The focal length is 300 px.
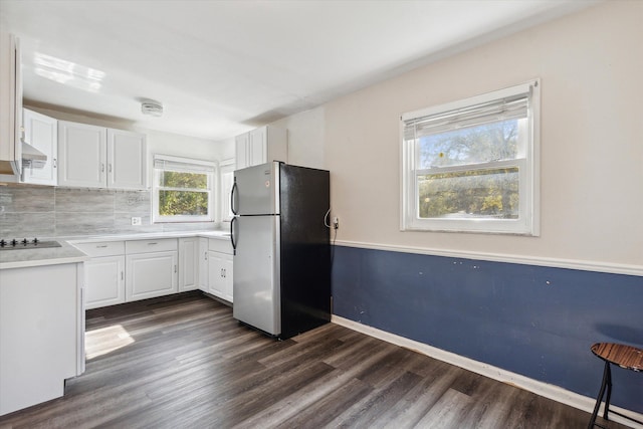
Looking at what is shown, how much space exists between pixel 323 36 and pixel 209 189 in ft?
11.2

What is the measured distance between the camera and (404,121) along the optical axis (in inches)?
104

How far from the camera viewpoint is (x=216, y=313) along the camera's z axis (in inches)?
138

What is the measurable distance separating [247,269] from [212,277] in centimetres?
115

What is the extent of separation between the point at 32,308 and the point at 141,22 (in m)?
1.88

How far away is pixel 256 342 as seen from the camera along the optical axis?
8.99 feet

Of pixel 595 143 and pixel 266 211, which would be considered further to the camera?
pixel 266 211

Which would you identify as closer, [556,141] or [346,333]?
[556,141]

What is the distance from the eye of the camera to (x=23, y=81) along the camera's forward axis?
2.76 metres

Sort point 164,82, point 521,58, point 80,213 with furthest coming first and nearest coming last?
point 80,213 → point 164,82 → point 521,58

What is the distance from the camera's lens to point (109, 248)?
3.48m

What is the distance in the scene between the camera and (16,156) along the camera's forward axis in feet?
5.92

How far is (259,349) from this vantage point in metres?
2.60

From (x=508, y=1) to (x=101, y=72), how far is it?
3.05 meters

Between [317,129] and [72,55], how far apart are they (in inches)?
85.5

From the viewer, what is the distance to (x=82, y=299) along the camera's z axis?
2.01 metres

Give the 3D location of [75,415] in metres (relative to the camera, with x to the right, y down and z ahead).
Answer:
(-1.40, 1.15, 1.74)

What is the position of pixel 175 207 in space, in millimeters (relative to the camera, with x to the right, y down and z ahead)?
(-2172, -104, 4516)

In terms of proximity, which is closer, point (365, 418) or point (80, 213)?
point (365, 418)

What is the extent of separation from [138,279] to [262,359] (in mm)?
2178

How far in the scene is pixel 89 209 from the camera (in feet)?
12.3

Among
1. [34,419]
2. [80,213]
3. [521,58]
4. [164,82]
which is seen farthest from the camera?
[80,213]

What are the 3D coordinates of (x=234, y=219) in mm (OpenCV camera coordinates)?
(-913, 53, 3193)
